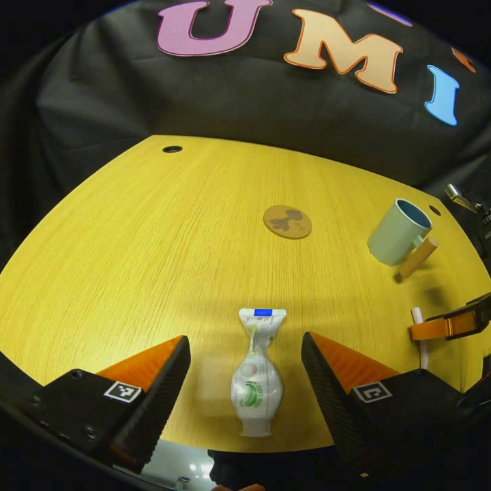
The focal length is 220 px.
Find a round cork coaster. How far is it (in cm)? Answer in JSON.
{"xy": [286, 220], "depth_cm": 34.2}
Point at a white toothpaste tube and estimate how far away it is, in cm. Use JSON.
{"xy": [256, 386], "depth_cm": 15.4}
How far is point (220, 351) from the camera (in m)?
0.195
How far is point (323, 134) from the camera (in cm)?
51.1
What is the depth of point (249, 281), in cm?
25.9
